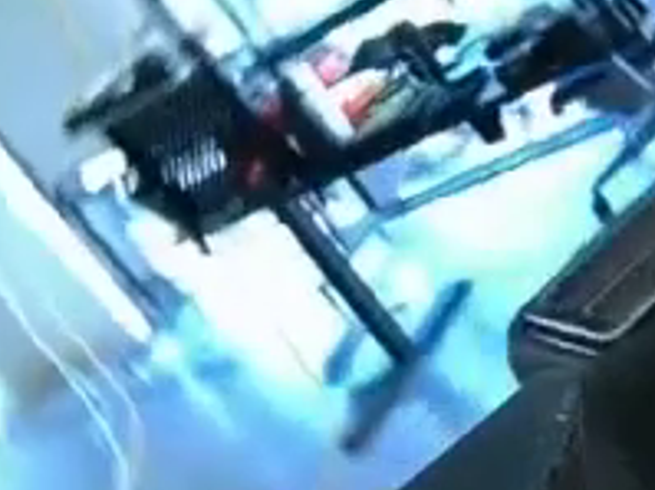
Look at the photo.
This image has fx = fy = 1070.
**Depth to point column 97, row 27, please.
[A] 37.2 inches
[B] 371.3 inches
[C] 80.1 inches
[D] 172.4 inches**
D

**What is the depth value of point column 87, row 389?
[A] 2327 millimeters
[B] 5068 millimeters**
B

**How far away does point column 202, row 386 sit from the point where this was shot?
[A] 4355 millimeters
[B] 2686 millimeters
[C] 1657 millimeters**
A

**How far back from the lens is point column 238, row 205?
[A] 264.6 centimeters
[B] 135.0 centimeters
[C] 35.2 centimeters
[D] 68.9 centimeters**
A

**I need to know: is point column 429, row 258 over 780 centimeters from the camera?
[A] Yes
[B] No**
B

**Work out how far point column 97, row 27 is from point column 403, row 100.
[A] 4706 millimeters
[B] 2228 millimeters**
B

